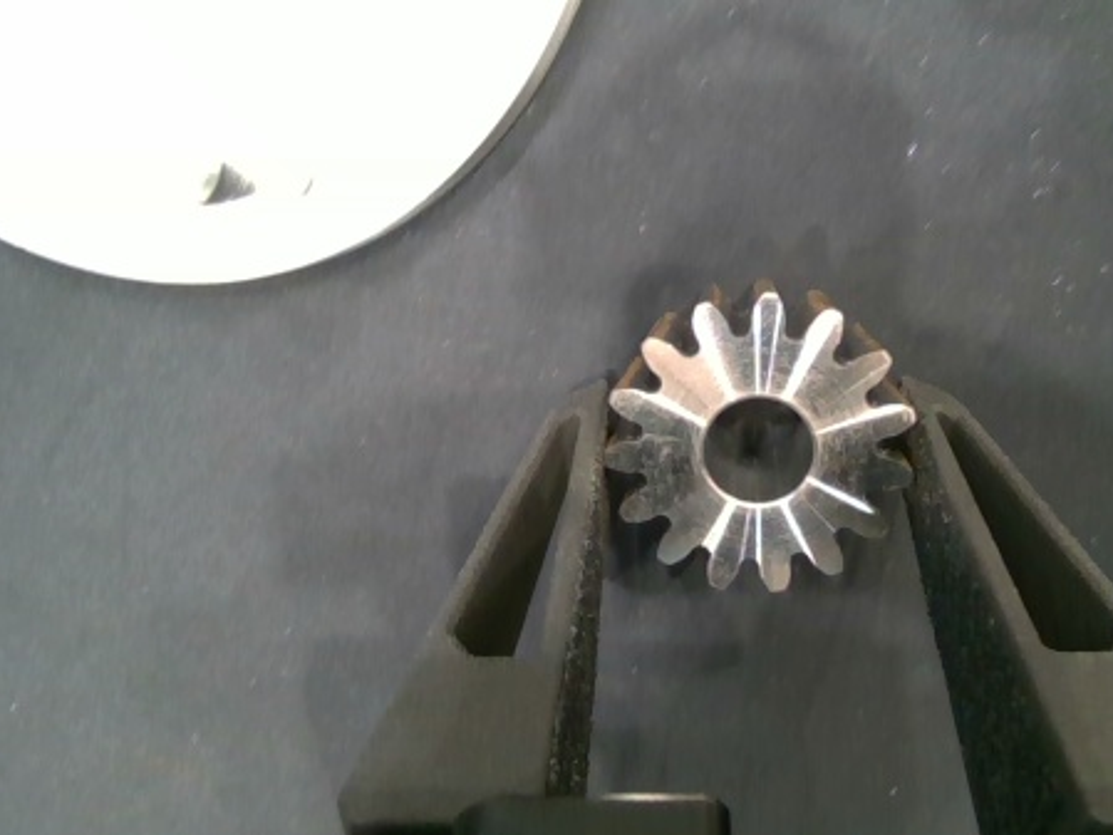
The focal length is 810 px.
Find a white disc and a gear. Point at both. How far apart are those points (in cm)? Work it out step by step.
White disc: pixel (182, 139), depth ≈ 12.3 cm
Gear: pixel (759, 387), depth ≈ 11.1 cm
Offset in the image plane ≈ 9.6 cm
Depth offset = 12.3 - 11.1 = 1.2 cm
Distance = sqrt(offset in the image plane^2 + depth offset^2) = sqrt(9.6^2 + 1.2^2) = 9.7 cm
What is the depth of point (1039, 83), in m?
0.116
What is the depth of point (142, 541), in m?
0.150
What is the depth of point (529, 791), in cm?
6.5
